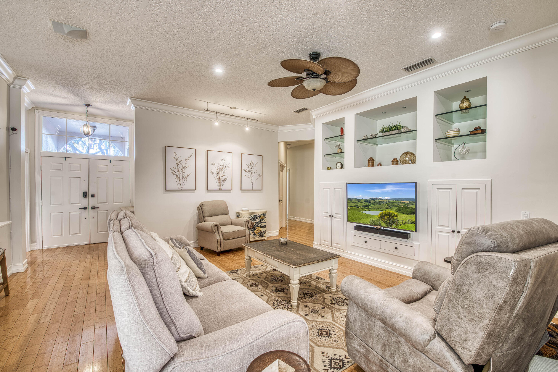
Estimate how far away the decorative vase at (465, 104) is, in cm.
332.6
